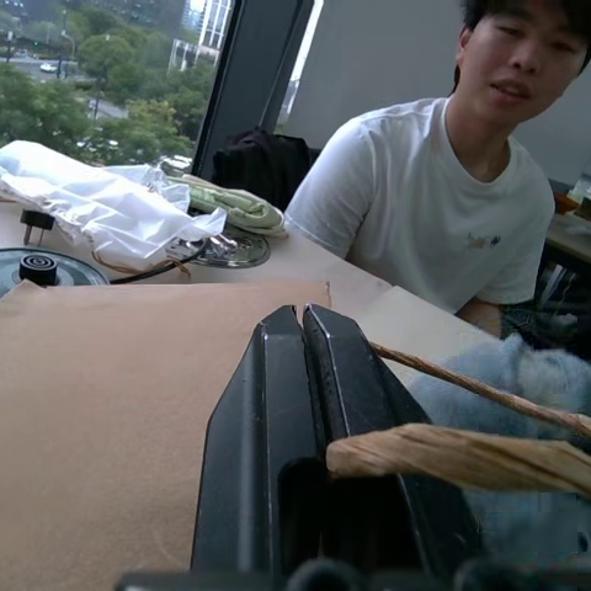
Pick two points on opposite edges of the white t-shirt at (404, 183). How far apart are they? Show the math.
Real size ≈ 42.0 cm
Edges: (330, 141), (539, 260)
Apparent size = √((539 - 330)² + (260 - 141)²) = 241 px
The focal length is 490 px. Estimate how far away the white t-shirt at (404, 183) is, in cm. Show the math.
Distance = focal length × real size / apparent size = 490 × 42.0 / 241 = 85.4 cm
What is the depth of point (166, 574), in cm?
4.9
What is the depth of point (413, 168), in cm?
76.0
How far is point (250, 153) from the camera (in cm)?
91.3
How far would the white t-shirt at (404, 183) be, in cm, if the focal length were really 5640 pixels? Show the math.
Distance = focal length × real size / apparent size = 5640 × 42.0 / 241 = 982.9 cm
